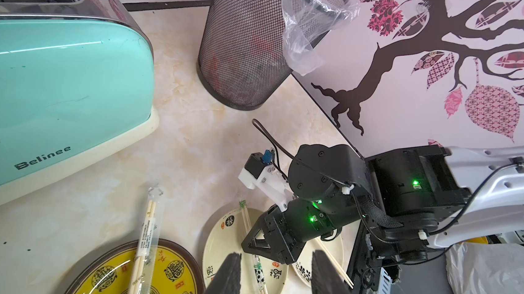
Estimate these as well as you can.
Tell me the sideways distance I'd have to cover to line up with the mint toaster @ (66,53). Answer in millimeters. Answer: Left 165mm
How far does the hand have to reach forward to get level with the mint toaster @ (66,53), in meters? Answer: 0.115m
